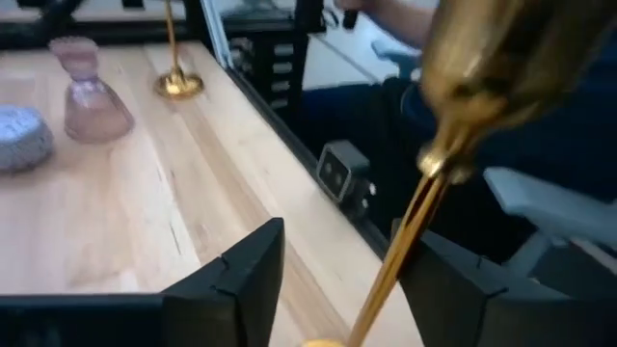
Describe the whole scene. A dark gripper reaches over a light wooden table, with a gold stemmed object between its fingers. Further back on the table are a pinkish glass vessel, a round greyish item and another gold object with a thin stem and a round base. Beyond the table's edge are a person in dark clothing and some dark equipment.
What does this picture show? A gripper's dark fingers are around the stem of a shiny gold object, over a light wooden table with a few other items on it.
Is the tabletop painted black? No, the tabletop is light-coloured wood.
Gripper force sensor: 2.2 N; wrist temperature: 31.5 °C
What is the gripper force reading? The gripper force reading is 2.2 N.
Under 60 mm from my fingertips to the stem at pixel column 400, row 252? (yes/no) Yes.
